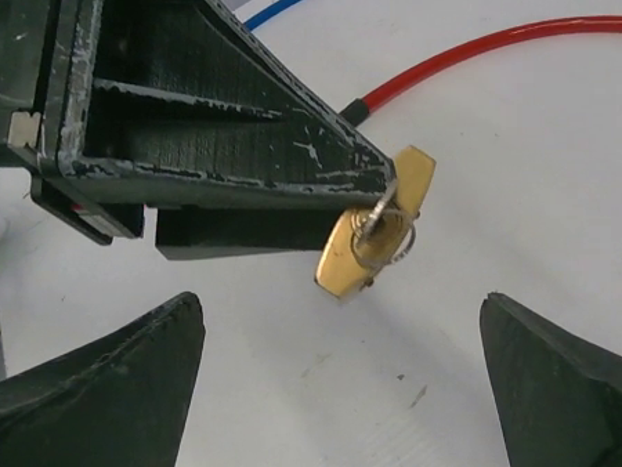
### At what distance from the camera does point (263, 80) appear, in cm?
It's roughly 14.7 cm from the lens.

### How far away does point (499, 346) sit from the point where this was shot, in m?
It's roughly 0.130 m from the lens.

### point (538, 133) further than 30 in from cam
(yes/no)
No

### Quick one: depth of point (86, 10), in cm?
I'd say 13.5 cm.

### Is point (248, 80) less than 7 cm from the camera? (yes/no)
No

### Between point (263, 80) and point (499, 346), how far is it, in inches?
Around 3.7 in, point to point.

